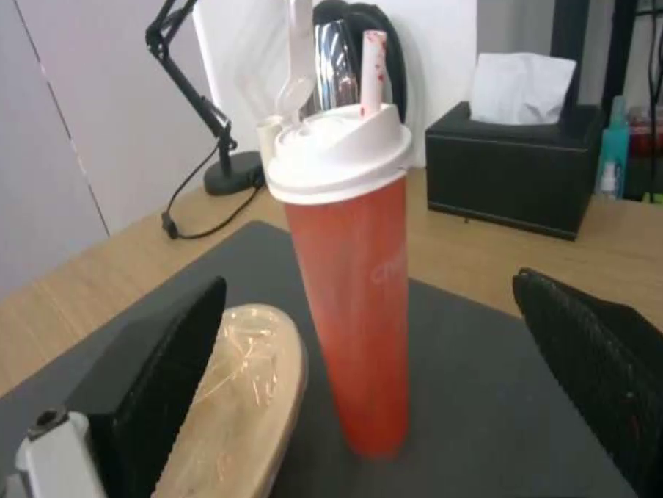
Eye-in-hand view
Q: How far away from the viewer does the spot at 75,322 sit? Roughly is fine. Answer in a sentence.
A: That's 50 cm.
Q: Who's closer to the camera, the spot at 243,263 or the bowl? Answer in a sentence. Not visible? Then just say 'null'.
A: The bowl is the nearer one.
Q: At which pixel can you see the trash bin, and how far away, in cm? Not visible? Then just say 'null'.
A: null
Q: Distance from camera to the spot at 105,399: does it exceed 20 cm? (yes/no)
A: No.
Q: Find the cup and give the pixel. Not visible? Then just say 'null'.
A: 350,296
